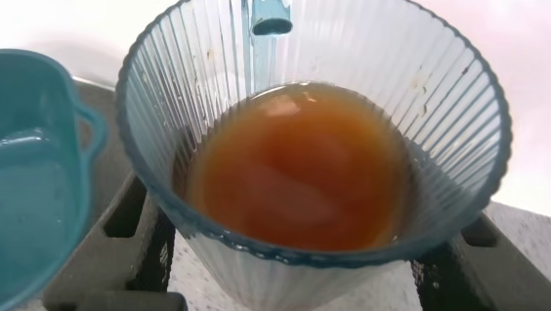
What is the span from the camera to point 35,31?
0.303 meters

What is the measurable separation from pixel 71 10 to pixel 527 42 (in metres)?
0.357

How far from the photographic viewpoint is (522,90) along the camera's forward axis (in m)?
0.236

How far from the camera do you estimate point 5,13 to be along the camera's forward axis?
292 millimetres

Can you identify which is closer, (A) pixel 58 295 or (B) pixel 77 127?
(A) pixel 58 295

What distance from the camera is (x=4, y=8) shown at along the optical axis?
0.288m

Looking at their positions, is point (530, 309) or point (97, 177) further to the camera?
point (97, 177)

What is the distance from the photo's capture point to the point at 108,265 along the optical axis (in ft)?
0.224

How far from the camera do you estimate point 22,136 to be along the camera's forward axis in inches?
11.30

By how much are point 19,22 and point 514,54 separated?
0.427 m

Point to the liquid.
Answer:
(296, 168)

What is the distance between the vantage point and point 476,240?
8.3 centimetres

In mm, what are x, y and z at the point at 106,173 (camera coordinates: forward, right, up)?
(288, -158, -17)

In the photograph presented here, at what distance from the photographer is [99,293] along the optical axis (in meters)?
0.061

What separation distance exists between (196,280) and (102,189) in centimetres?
12.1

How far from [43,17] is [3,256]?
0.216 m

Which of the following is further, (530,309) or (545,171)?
(545,171)

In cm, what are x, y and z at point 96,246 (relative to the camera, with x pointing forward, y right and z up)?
(7.2, -4.2, -2.2)
